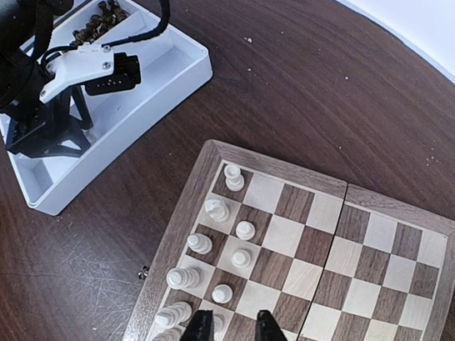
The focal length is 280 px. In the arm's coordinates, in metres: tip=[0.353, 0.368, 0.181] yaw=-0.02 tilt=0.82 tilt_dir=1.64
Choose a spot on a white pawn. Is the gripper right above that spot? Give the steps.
White pawn: at (200, 243)
Going straight down, the gripper lands at: (248, 302)
Offset right in the picture ~ -0.038 m
Offset up in the picture ~ 0.051 m
Picture right, in the arm's axes = (cos(yaw), sin(yaw)) = (cos(-0.02), sin(-0.02)) = (1.000, -0.020)
Picture up, in the arm's axes = (-sin(yaw), cos(yaw)) = (0.020, 1.000)
Move = offset right * picture right + offset up * picture up = -0.038 * (1.000, -0.020) + 0.051 * (0.020, 1.000) = (-0.037, 0.052) m
Target = tip + move = (0.353, 0.368) + (-0.037, 0.052) = (0.316, 0.420) m
Distance to move = sqrt((-0.037)**2 + 0.052**2) = 0.064 m
Lined up (within 0.02 m)? 0.064 >= 0.02, so no
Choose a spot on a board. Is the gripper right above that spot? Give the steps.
Board: at (353, 268)
Going straight down, the gripper lands at: (248, 302)
Offset right in the picture ~ 0.094 m
Offset up in the picture ~ 0.023 m
Picture right, in the arm's axes = (cos(yaw), sin(yaw)) = (cos(-0.02), sin(-0.02)) = (1.000, -0.020)
Picture up, in the arm's axes = (-sin(yaw), cos(yaw)) = (0.020, 1.000)
Move = offset right * picture right + offset up * picture up = 0.094 * (1.000, -0.020) + 0.023 * (0.020, 1.000) = (0.094, 0.021) m
Target = tip + move = (0.353, 0.368) + (0.094, 0.021) = (0.447, 0.389) m
Distance to move = sqrt(0.094**2 + 0.021**2) = 0.096 m
Lined up (within 0.02 m)? 0.096 >= 0.02, so no
